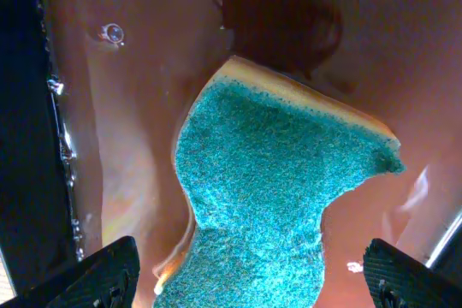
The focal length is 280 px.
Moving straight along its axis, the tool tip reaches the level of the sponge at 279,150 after 14 mm.
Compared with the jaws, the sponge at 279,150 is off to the right.
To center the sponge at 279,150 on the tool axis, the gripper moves 10 mm right and 32 mm up.
